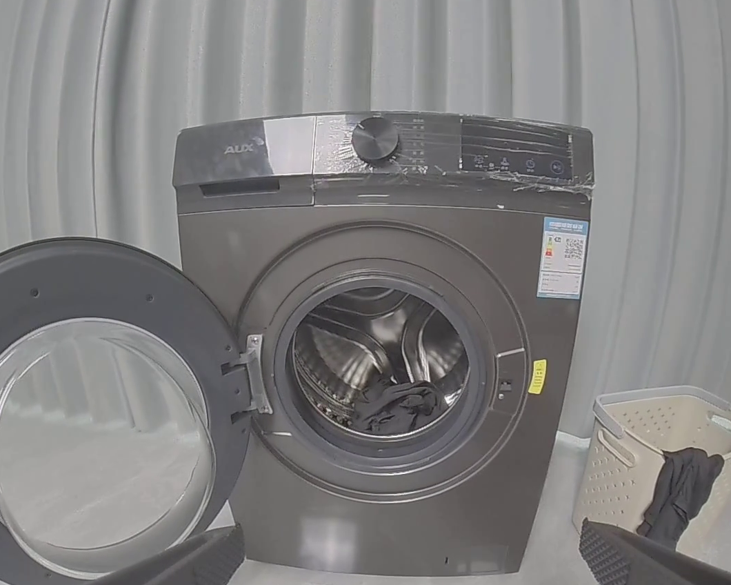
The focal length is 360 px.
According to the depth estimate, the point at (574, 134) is 0.422 m from the camera.
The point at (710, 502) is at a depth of 0.475 m.
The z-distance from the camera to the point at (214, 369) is 0.467 m.
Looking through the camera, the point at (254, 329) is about 0.536 m away.
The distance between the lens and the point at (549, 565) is 0.582 m.
